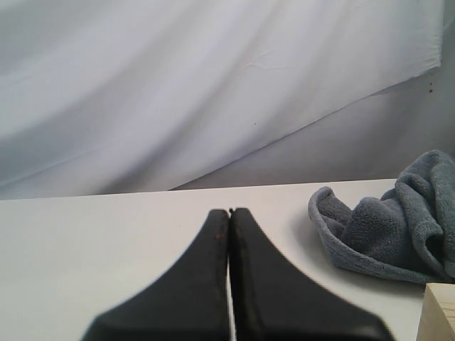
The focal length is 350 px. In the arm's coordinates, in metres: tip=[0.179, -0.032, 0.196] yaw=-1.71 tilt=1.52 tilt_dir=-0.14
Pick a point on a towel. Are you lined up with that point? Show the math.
Towel: pixel (384, 226)
Going straight down, the gripper lands: below the image
Gap right in the image ≈ 0.146 m
Gap up in the image ≈ 0.181 m
Image right, in the arm's axes = (cos(yaw), sin(yaw)) = (cos(-1.71), sin(-1.71)) = (-0.139, -0.990)
Image up, in the arm's axes = (-sin(yaw), cos(yaw)) = (0.990, -0.139)
Move = gap right * image right + gap up * image up = 0.146 * (-0.139, -0.990) + 0.181 * (0.990, -0.139) = (0.159, -0.170) m
Target = tip + move = (0.179, -0.032) + (0.159, -0.170) = (0.338, -0.202) m
Distance to move = sqrt(0.159^2 + (-0.170)^2) = 0.233 m
Lined up (within 0.02 m)? 0.233 >= 0.02, so no
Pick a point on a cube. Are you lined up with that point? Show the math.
Cube: pixel (441, 312)
Going straight down, the gripper lands: below the image
Gap right in the image ≈ 0.112 m
Gap up in the image ≈ 0.042 m
Image right, in the arm's axes = (cos(yaw), sin(yaw)) = (cos(-1.71), sin(-1.71)) = (-0.139, -0.990)
Image up, in the arm's axes = (-sin(yaw), cos(yaw)) = (0.990, -0.139)
Move = gap right * image right + gap up * image up = 0.112 * (-0.139, -0.990) + 0.042 * (0.990, -0.139) = (0.026, -0.117) m
Target = tip + move = (0.179, -0.032) + (0.026, -0.117) = (0.205, -0.149) m
Distance to move = sqrt(0.026^2 + (-0.117)^2) = 0.120 m
Lined up (within 0.02 m)? 0.120 >= 0.02, so no
